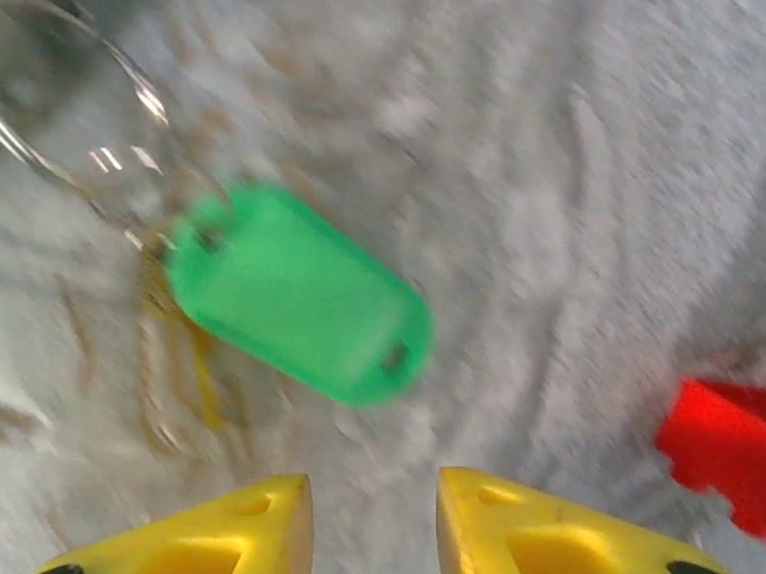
<question>If I drag the green key at pixel (x=298, y=293) straight toward the red key at pixel (x=765, y=448), which way does it move in the image, right or left?
A) left B) right</question>
<answer>B</answer>
<question>If a pointer landed on the green key at pixel (x=298, y=293) when it was meant for the red key at pixel (x=765, y=448), which direction would correct it, left or right?
A) left B) right</question>
<answer>B</answer>
<question>If pixels are streamed from the bottom row upward, does the red key at pixel (x=765, y=448) arrive before the green key at pixel (x=298, y=293)?
A) yes B) no</question>
<answer>A</answer>
